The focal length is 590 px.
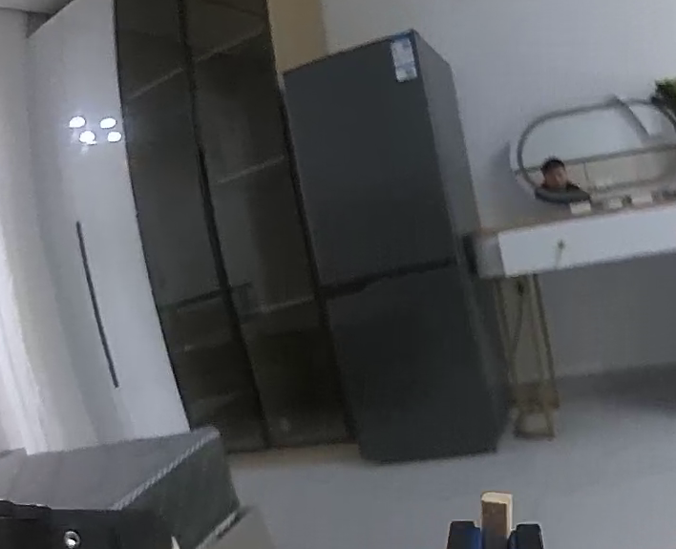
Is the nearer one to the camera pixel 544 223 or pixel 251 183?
pixel 544 223

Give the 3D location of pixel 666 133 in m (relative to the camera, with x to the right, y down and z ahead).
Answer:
(1.155, -0.570, 1.881)

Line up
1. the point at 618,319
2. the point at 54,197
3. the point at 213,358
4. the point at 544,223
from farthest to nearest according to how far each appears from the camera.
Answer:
the point at 54,197 > the point at 213,358 > the point at 618,319 > the point at 544,223

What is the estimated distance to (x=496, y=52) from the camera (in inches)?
84.96

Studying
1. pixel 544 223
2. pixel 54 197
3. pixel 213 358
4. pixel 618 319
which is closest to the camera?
pixel 544 223

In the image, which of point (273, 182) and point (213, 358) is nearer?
point (273, 182)

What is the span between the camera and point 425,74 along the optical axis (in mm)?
1807

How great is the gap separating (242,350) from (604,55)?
1781 millimetres

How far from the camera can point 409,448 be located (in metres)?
1.924

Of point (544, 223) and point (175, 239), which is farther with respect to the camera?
point (175, 239)

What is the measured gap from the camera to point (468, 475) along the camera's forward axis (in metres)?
1.692

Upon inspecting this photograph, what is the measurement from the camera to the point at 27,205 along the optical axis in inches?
104.42

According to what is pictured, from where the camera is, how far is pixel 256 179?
6.991 feet

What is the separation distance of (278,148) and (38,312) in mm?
1492

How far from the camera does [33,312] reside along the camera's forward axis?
2614 millimetres

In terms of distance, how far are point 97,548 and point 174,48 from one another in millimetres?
2402

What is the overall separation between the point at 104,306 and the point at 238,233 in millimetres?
849

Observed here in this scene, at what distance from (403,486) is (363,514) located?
18.6cm

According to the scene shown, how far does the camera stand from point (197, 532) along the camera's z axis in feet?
3.670

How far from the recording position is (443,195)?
1.763 metres

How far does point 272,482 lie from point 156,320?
86.6 centimetres

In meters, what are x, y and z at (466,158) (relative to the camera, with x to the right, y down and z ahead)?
(0.472, -0.450, 2.199)

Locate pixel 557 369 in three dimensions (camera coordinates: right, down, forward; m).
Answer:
(0.875, 0.376, 2.217)
